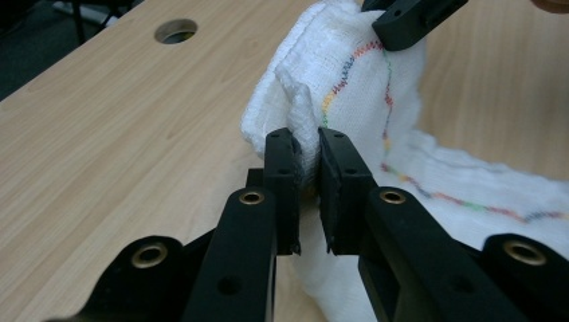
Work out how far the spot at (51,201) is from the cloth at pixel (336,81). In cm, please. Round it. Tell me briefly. The distance of the spot at (51,201) from the cloth at pixel (336,81) is about 22 cm.
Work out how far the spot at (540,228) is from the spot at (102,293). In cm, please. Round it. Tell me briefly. The distance of the spot at (540,228) from the spot at (102,293) is about 23 cm.
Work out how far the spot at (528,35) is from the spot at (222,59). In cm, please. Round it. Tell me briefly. The distance of the spot at (528,35) from the spot at (222,59) is about 31 cm.
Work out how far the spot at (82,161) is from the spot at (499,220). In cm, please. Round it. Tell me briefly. The distance of the spot at (82,161) from the spot at (499,220) is about 31 cm.
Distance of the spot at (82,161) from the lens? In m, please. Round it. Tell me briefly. The estimated depth of the spot at (82,161) from the camera is 0.24 m.
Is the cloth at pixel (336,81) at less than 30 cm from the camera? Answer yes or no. yes
